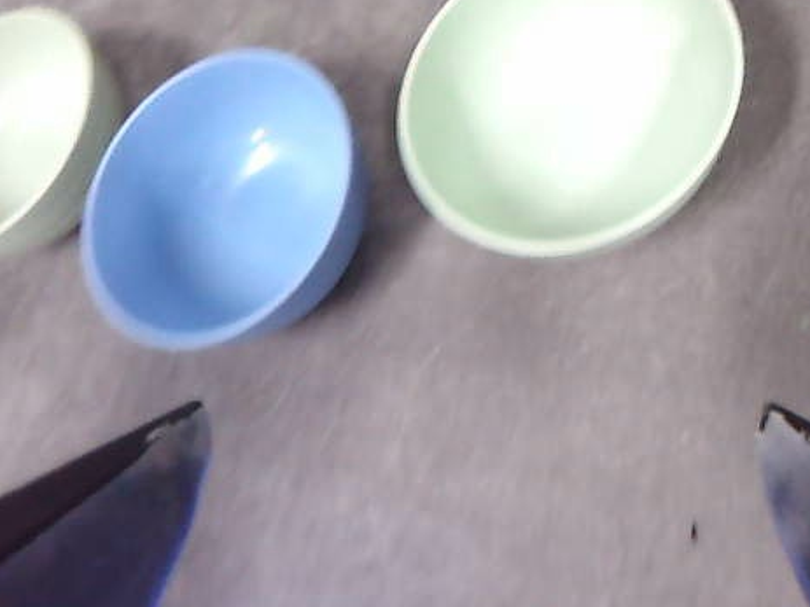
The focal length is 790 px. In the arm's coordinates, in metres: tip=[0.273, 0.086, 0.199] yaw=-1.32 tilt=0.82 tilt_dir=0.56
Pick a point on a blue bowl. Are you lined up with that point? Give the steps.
Blue bowl: pixel (223, 221)
Going straight down, the gripper lands at: (636, 524)
Error right in the image ≈ -0.198 m
Error up in the image ≈ 0.151 m
Image right, in the arm's axes = (cos(yaw), sin(yaw)) = (cos(-1.32), sin(-1.32)) = (0.248, -0.969)
Image up, in the arm's axes = (-sin(yaw), cos(yaw)) = (0.969, 0.248)
Move = error right × image right + error up × image up = -0.198 × (0.248, -0.969) + 0.151 × (0.969, 0.248) = (0.097, 0.229) m
New position = tip + move = (0.273, 0.086) + (0.097, 0.229) = (0.370, 0.315) m
Distance to move = √(0.097² + 0.229²) = 0.249 m
Lined up (within 0.02 m)? 0.249 ≥ 0.02, so no
